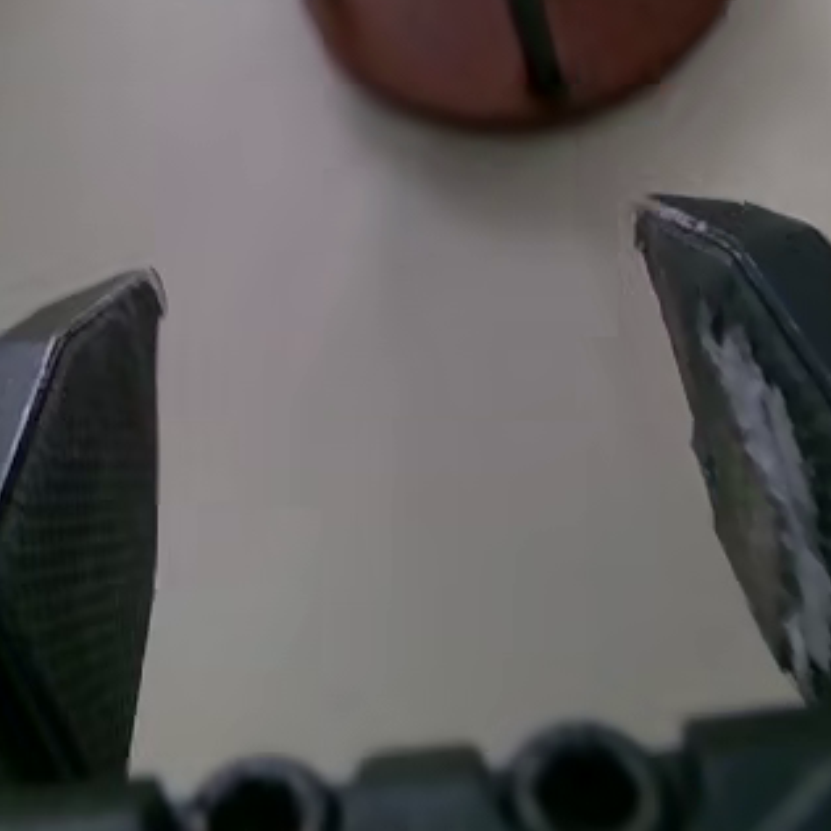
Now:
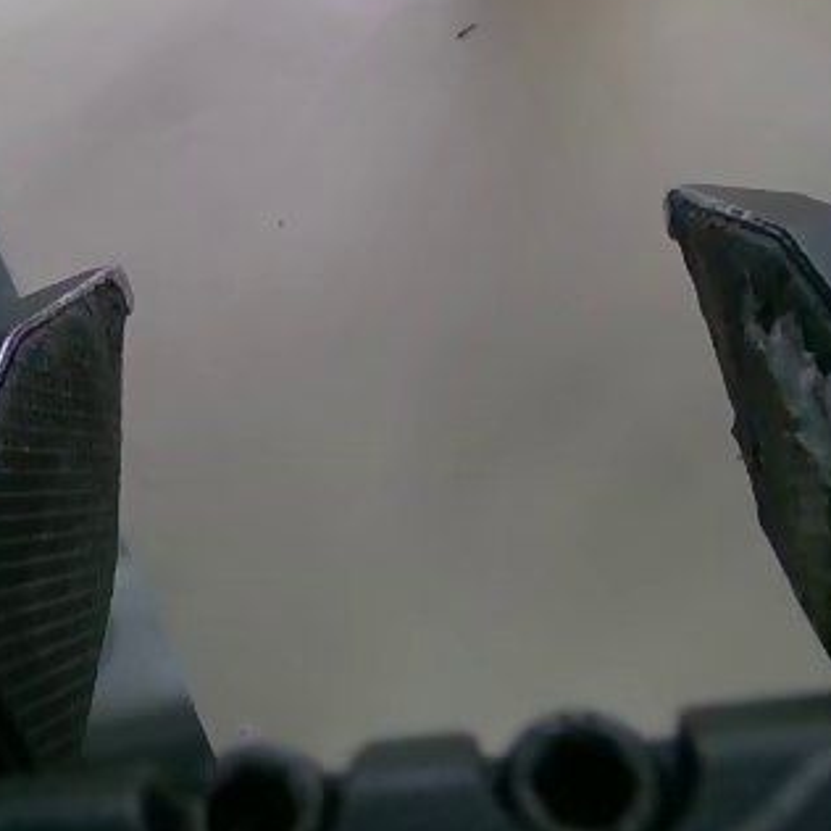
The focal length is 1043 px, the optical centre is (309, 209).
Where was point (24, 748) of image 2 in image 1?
on the gripper
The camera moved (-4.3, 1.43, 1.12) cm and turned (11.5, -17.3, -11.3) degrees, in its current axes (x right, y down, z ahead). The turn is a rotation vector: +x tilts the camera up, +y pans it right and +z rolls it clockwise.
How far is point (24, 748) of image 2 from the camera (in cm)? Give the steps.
Same point in image 1: it moves with the camera, so can't triangulate
Depth ≈ 6.7 cm
